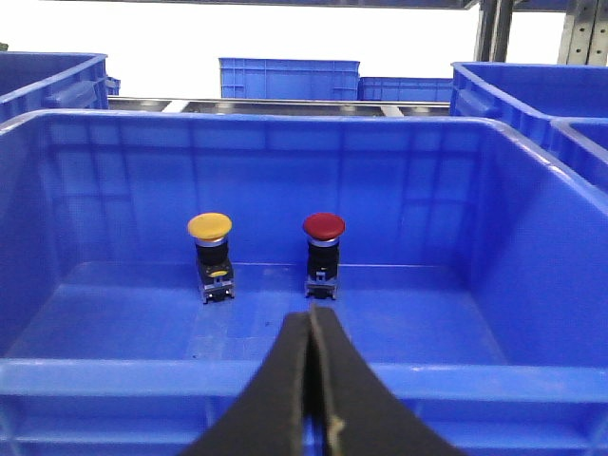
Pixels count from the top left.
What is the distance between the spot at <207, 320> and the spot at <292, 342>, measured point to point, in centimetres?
Around 31.9 cm.
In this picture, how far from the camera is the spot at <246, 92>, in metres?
Its depth is about 1.106 m.
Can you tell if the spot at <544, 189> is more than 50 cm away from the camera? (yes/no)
No.
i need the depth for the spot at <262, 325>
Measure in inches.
15.4 in from the camera.
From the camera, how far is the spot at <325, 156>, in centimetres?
The depth is 41.9 cm.
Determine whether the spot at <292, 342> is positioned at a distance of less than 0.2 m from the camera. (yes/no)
Yes.
